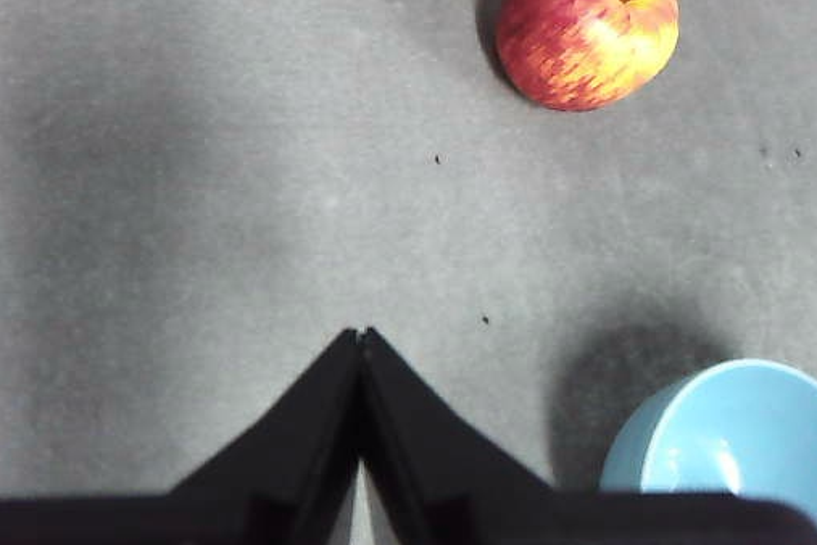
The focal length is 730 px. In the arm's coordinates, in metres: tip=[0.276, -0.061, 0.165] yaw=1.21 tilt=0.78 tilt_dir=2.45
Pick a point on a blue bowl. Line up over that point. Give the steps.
Blue bowl: at (743, 445)
Spot straight below the gripper: (229, 437)
Gap right in the image ≈ 0.219 m
Gap up in the image ≈ -0.001 m
Image right, in the arm's axes = (cos(yaw), sin(yaw)) = (cos(1.21), sin(1.21)) = (0.353, 0.936)
Image up, in the arm's axes = (-sin(yaw), cos(yaw)) = (-0.936, 0.353)
Move = gap right * image right + gap up * image up = 0.219 * (0.353, 0.936) + (-0.001) * (-0.936, 0.353) = (0.078, 0.205) m
Goal = tip + move = (0.276, -0.061) + (0.078, 0.205) = (0.354, 0.144) m
Length of the move = sqrt(0.078^2 + 0.205^2) = 0.219 m
Lined up to begin with (within 0.02 m)? 0.219 >= 0.02, so no
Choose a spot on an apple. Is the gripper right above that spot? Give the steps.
Apple: at (588, 15)
Spot straight below the gripper: (229, 437)
Gap right in the image ≈ 0.123 m
Gap up in the image ≈ 0.159 m
Image right, in the arm's axes = (cos(yaw), sin(yaw)) = (cos(1.21), sin(1.21)) = (0.353, 0.936)
Image up, in the arm's axes = (-sin(yaw), cos(yaw)) = (-0.936, 0.353)
Move = gap right * image right + gap up * image up = 0.123 * (0.353, 0.936) + 0.159 * (-0.936, 0.353) = (-0.105, 0.171) m
Goal = tip + move = (0.276, -0.061) + (-0.105, 0.171) = (0.171, 0.110) m
Length of the move = sqrt((-0.105)^2 + 0.171^2) = 0.201 m
Lined up (within 0.02 m)? 0.201 >= 0.02, so no
